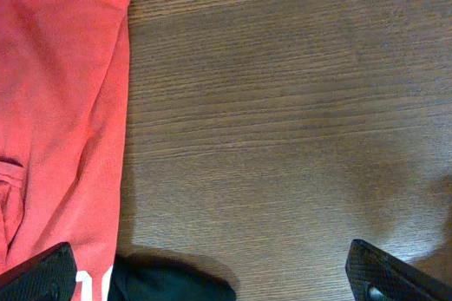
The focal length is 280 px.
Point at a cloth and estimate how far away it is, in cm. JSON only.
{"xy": [157, 285], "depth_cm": 22.4}
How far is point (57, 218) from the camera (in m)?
0.21
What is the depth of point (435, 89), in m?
0.20
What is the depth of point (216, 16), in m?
0.20
